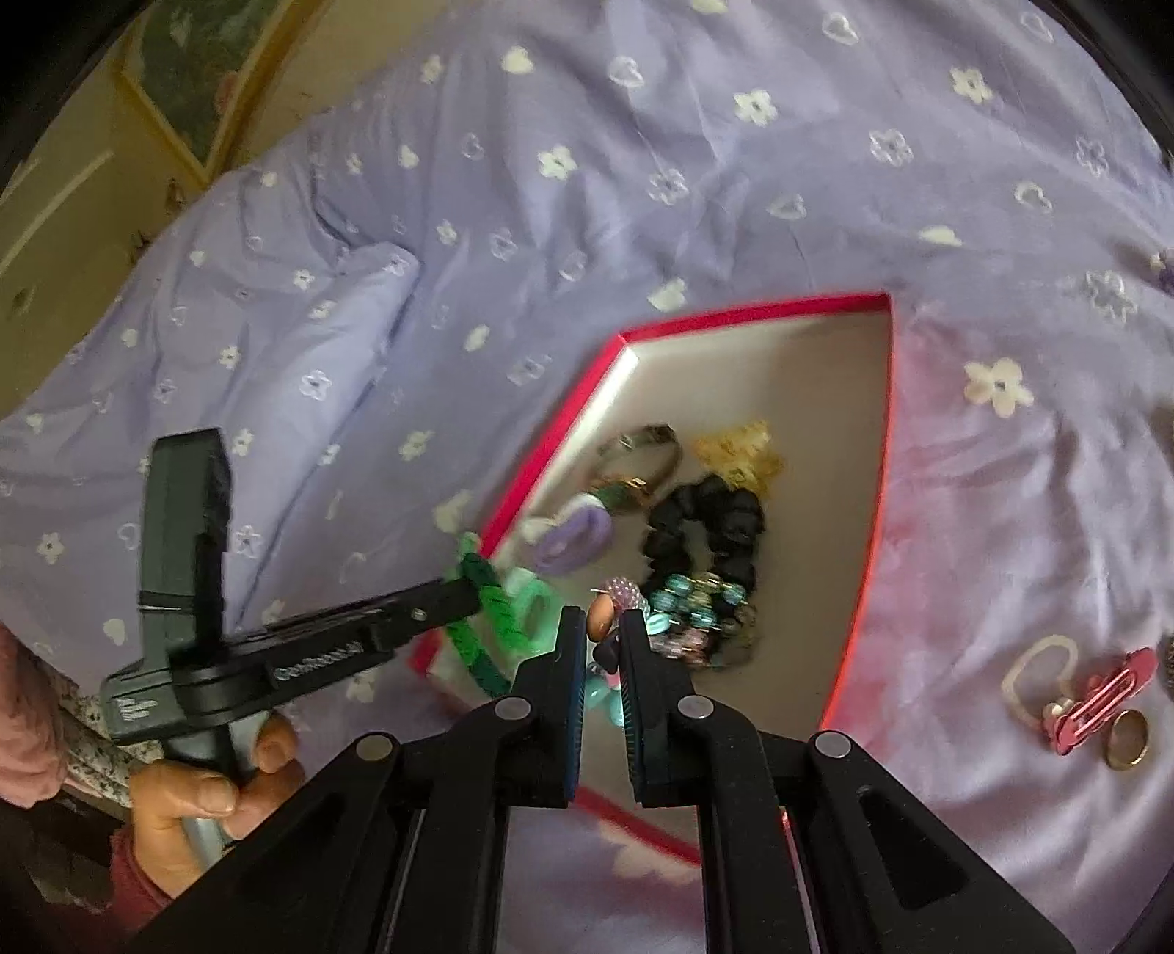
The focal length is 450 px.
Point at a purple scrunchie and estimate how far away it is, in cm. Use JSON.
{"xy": [580, 538], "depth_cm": 24.8}
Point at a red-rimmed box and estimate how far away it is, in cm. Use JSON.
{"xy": [808, 365], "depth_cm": 23.8}
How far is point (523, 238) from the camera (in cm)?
50.1
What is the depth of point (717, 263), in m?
0.348
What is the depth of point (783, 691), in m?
0.147
